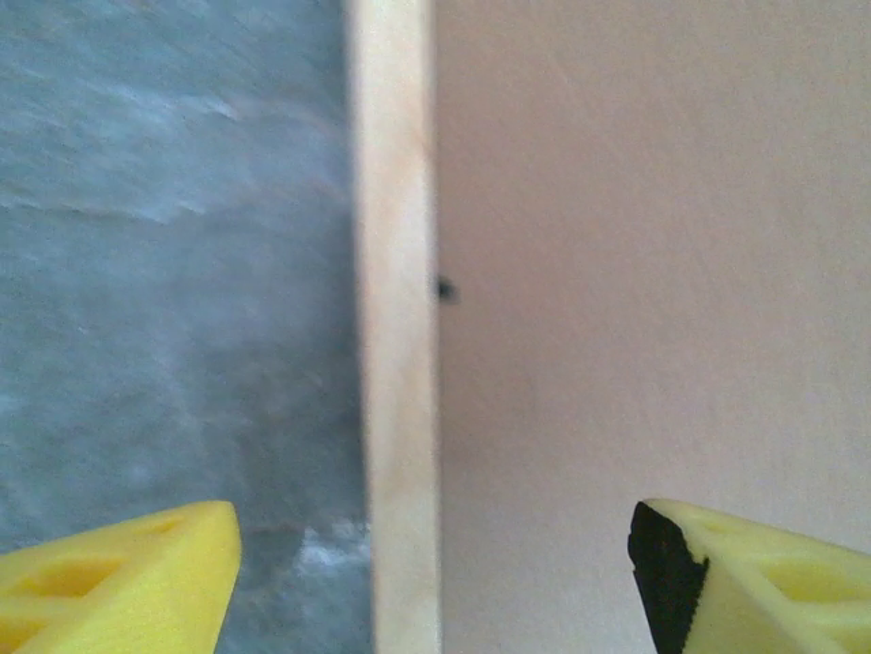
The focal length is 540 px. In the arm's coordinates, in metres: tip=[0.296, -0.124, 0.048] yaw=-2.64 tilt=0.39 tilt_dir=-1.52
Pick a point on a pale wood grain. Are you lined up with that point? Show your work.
Pale wood grain: at (388, 33)
Spot straight below the gripper: (414, 465)
Error right in the image ≈ -0.004 m
Error up in the image ≈ 0.095 m
Image right, in the arm's axes = (cos(yaw), sin(yaw)) = (cos(-2.64), sin(-2.64)) = (-0.877, -0.481)
Image up, in the arm's axes = (-sin(yaw), cos(yaw)) = (0.481, -0.877)
Move = error right × image right + error up × image up = -0.004 × (-0.877, -0.481) + 0.095 × (0.481, -0.877) = (0.049, -0.081) m
Goal = tip + move = (0.296, -0.124) + (0.049, -0.081) = (0.345, -0.205) m
Distance to move = √(0.049² + (-0.081)²) = 0.095 m
Lined up (within 0.02 m)? 0.095 ≥ 0.02, so no
